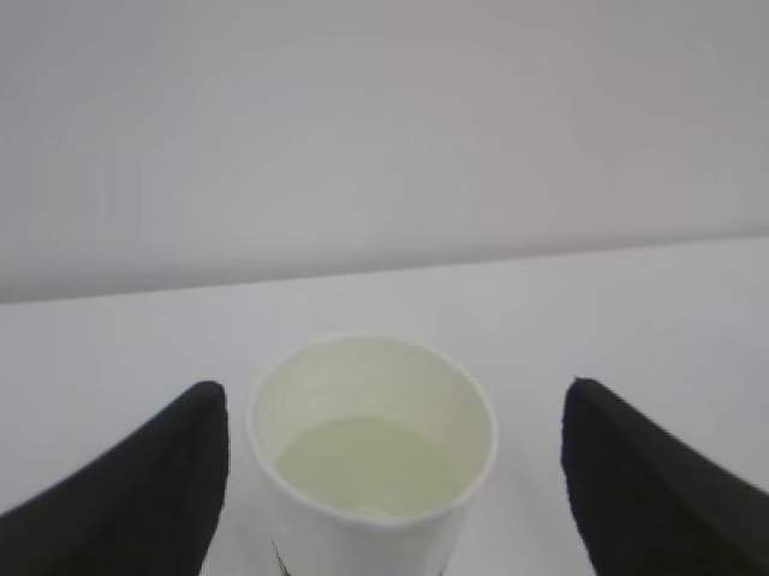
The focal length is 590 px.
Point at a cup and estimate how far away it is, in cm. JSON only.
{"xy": [373, 432], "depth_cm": 24.8}
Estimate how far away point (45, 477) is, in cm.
30.1
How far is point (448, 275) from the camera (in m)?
0.52
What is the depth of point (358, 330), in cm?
43.7
